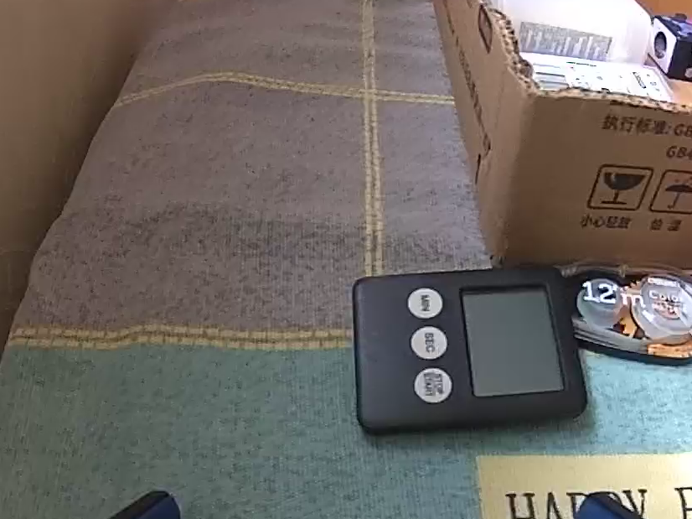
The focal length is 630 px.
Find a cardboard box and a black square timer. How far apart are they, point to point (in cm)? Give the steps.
Cardboard box: pixel (578, 174), depth ≈ 18.7 cm
Black square timer: pixel (448, 349), depth ≈ 18.8 cm
Gap in the image plane ≈ 7.0 cm
Depth gap = 18.8 − 18.7 = 0.1 cm
Straight-line distance = √(gap in the image plane² + depth gap²) = √(7.0² + 0.1²) = 7.0 cm
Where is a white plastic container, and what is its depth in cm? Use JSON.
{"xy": [560, 16], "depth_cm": 26.4}
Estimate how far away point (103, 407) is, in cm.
18.3
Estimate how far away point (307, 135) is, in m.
0.268
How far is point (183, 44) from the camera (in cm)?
31.7
